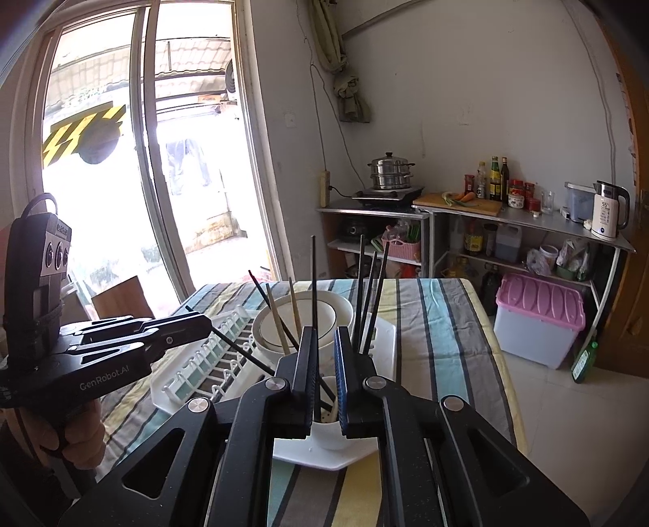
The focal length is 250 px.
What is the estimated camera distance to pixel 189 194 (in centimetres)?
257.5

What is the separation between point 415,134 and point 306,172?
77.6 centimetres

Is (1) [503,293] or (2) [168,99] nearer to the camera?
(1) [503,293]

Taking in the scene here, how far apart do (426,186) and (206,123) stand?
2730 mm

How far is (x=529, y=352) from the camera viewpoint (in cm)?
90.8

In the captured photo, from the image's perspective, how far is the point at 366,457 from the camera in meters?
0.23

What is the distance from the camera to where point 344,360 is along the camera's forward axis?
93 mm

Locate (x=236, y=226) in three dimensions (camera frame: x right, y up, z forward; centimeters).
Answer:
(-120.7, 63.4, 332.2)

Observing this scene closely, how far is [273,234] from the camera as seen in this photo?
1.53 m

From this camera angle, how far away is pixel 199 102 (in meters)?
2.30

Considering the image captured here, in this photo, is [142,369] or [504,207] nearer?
[142,369]

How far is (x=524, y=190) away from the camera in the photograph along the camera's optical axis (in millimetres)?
988

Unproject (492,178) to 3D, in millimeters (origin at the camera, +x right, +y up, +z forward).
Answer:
(968, 530, 1109)

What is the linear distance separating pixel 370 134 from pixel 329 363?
68.72 inches

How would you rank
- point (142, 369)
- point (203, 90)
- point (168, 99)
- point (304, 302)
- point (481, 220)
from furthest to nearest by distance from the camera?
point (203, 90), point (168, 99), point (481, 220), point (304, 302), point (142, 369)

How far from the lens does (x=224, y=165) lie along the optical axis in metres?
2.82

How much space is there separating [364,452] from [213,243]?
3428 millimetres

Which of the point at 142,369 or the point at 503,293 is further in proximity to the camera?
the point at 503,293

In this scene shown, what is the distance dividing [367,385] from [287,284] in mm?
575

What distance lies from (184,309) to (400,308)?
0.55 m

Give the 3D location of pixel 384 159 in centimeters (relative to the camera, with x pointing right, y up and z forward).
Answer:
(36.4, 66.1, 132.7)

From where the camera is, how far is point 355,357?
9.7 cm

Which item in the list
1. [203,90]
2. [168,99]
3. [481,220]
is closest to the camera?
[481,220]
